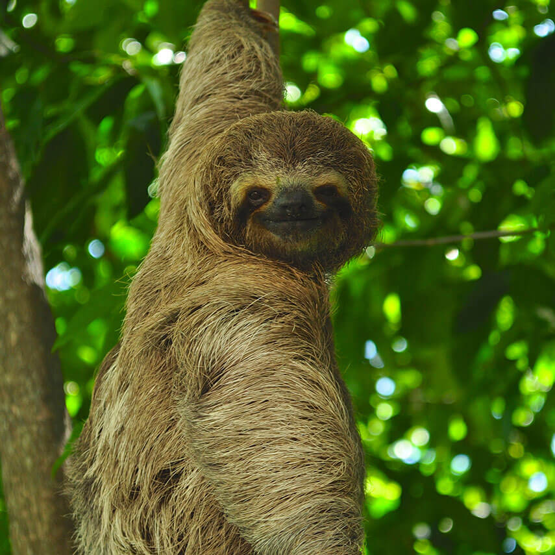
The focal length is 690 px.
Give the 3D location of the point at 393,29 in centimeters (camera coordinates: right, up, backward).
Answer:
(107, 230, -643)

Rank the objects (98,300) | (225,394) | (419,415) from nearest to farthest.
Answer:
(225,394) < (98,300) < (419,415)

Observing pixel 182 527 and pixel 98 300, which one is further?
pixel 98 300

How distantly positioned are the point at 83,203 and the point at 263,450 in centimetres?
255

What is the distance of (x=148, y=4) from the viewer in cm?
719

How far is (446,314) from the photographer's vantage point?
6773mm

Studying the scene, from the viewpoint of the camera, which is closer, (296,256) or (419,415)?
(296,256)

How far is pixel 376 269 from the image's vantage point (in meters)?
7.13

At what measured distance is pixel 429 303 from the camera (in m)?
6.82

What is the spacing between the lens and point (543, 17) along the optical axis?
6625mm

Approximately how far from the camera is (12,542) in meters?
4.17

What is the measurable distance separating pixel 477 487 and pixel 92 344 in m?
4.67

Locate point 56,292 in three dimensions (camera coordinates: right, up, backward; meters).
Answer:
(-2.72, -0.18, -8.55)

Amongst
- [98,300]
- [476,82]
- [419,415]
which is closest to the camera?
[98,300]

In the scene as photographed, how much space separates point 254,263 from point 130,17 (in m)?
3.54

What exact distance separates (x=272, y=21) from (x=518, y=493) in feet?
26.6

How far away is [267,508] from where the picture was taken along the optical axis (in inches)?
119

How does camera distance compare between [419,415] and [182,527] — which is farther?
[419,415]

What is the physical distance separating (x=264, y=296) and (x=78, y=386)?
14.6 feet

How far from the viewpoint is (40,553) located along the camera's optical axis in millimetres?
4098

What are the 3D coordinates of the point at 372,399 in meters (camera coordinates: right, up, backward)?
(1.26, -1.61, -9.16)

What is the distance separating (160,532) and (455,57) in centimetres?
565

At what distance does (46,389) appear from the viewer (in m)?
4.32
